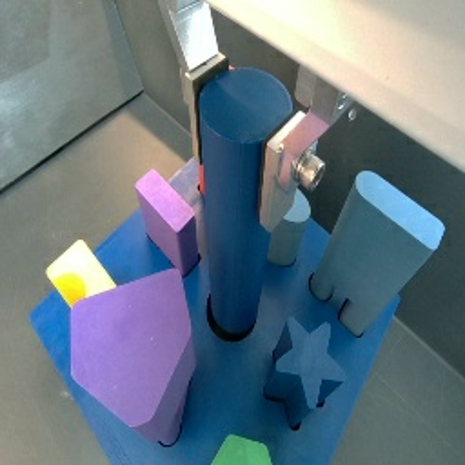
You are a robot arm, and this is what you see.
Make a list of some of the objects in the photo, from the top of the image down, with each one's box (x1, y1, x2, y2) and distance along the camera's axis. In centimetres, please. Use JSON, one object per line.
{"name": "purple rectangular block", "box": [136, 171, 198, 276], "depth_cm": 21.6}
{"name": "light blue oval block", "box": [311, 171, 445, 336], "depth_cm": 17.3}
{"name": "blue board", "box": [31, 211, 398, 465], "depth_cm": 21.1}
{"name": "yellow block", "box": [45, 240, 116, 307], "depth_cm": 19.4}
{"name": "purple hexagonal block", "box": [71, 269, 196, 445], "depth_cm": 12.6}
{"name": "blue star block", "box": [263, 318, 345, 429], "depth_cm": 17.0}

